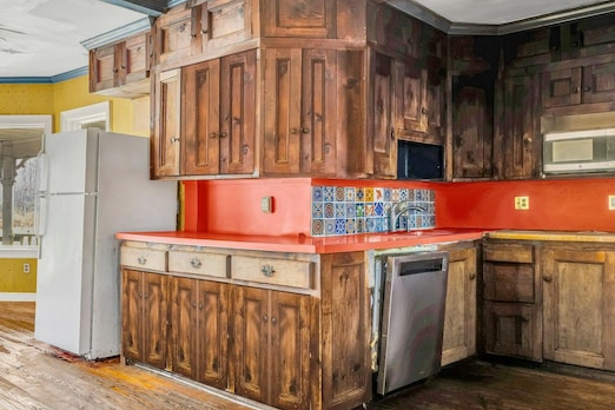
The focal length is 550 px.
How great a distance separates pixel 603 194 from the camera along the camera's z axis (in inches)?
153

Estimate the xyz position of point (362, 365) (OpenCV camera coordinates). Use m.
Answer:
(0.28, 0.83, 2.85)

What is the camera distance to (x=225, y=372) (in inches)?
120

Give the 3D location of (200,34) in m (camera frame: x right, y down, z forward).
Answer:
(-0.72, -1.15, 3.75)

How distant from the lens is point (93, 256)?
3.85 m

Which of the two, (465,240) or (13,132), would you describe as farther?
(13,132)

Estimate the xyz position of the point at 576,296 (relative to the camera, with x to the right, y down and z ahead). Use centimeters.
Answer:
(171, 58, 346)

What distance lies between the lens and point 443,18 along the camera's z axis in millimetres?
3968

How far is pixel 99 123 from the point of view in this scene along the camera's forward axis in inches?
230

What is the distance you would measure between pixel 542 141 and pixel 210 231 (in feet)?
8.24

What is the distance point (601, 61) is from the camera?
3681 mm

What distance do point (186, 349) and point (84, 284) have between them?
1021 millimetres

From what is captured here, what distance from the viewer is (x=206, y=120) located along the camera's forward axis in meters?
3.74

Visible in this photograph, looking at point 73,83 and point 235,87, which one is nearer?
point 235,87

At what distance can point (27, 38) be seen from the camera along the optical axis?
477cm

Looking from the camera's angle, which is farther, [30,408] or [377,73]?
[377,73]

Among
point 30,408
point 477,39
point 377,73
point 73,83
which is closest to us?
point 30,408

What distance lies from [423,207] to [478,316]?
100cm

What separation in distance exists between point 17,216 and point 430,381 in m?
5.08

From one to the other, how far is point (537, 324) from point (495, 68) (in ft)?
6.25

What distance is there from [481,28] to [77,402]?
144 inches

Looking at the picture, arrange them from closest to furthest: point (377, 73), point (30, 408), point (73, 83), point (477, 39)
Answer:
point (30, 408) → point (377, 73) → point (477, 39) → point (73, 83)

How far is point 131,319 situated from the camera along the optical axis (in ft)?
12.2
